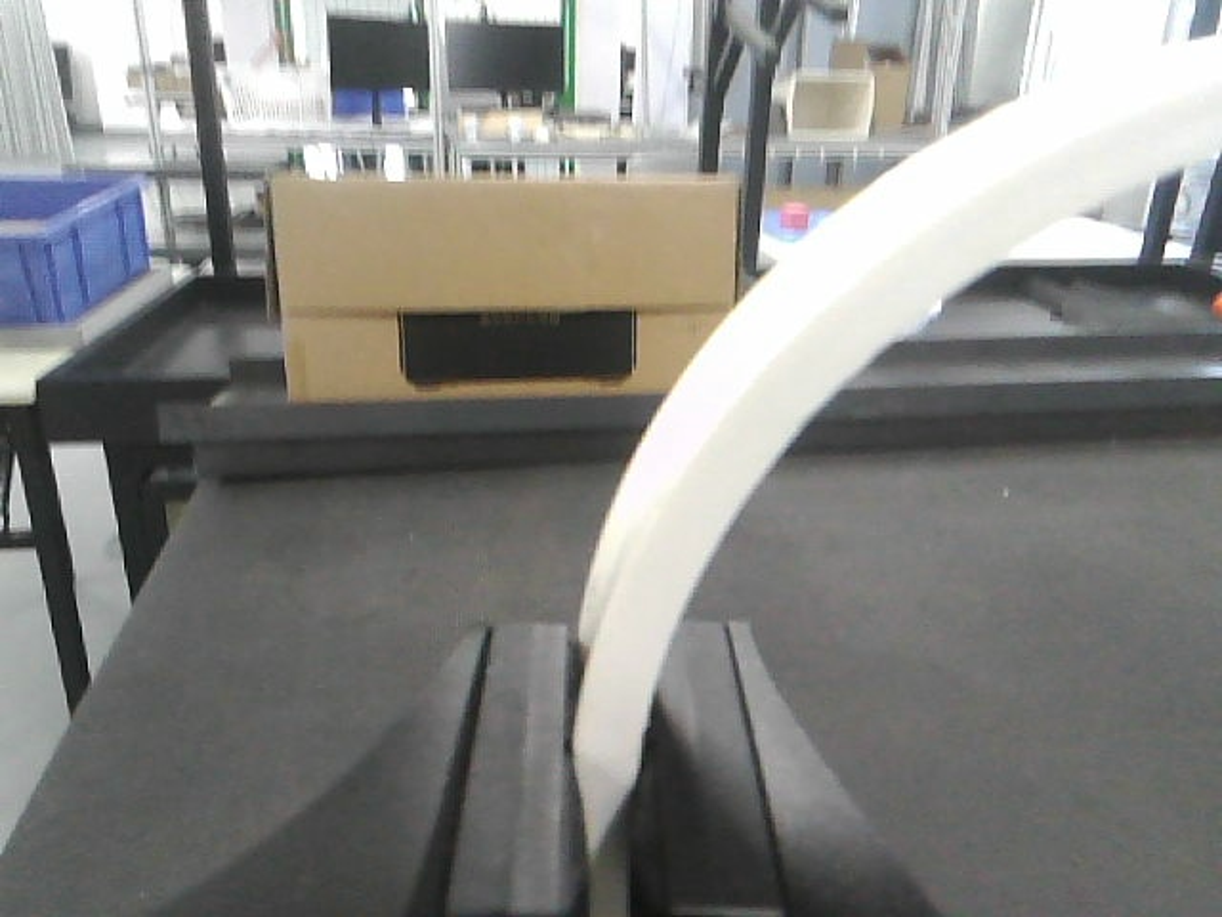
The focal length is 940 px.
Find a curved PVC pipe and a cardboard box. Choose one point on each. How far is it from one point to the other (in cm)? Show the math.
Curved PVC pipe: pixel (1051, 153), depth ≈ 7.6 cm
Cardboard box: pixel (367, 247), depth ≈ 88.2 cm
Offset in the image plane ≈ 28.2 cm
Depth offset = 88.2 - 7.6 = 80.6 cm
Distance = sqrt(offset in the image plane^2 + depth offset^2) = sqrt(28.2^2 + 80.6^2) = 85.4 cm
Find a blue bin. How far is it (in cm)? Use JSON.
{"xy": [73, 243], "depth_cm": 138.1}
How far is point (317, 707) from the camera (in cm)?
61.3
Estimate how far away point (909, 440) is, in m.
1.012
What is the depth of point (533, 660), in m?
0.097
